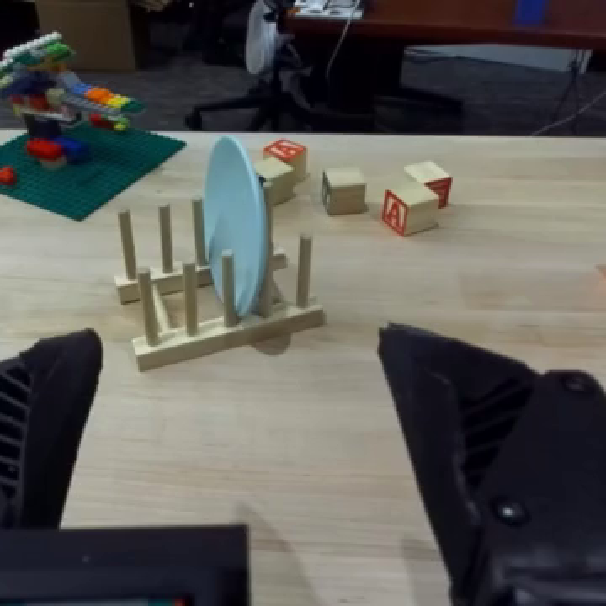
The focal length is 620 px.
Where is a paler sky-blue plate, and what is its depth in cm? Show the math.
Location: (236, 226)
Opposite edges: (232, 136), (240, 316)
Apparent size = √((240 − 232)² + (316 − 136)²) = 180 px
Physical size ≈ 10.8 cm
Depth = focal length × physical size ÷ apparent size = 620 × 10.8 ÷ 180 = 37.2 cm
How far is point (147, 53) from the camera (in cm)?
336.8
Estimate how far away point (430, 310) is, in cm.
42.6
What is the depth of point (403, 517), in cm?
30.9
